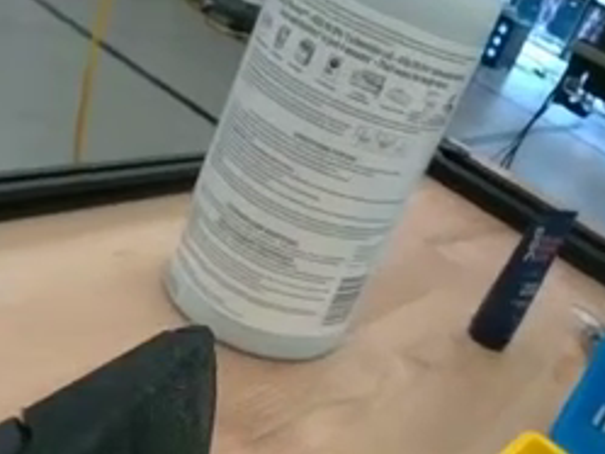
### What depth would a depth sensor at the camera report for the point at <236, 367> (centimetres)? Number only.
39.5

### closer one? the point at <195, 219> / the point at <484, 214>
point at <195, 219>

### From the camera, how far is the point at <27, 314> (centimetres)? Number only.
37.2

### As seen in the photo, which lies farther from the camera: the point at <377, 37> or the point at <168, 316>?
point at <168, 316>

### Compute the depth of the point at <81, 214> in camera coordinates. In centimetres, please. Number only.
46.8

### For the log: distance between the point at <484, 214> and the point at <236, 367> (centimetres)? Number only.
41.9

